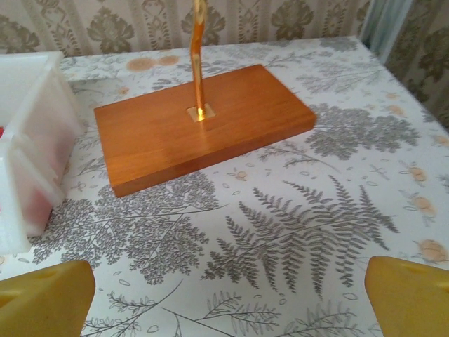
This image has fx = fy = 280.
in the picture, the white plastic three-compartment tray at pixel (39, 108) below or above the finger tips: above
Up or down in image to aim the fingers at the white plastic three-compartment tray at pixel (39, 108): up
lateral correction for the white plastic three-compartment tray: left: 0.148 m
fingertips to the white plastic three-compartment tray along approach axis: 0.146 m
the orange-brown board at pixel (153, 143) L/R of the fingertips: left
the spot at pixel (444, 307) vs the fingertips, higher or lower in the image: lower
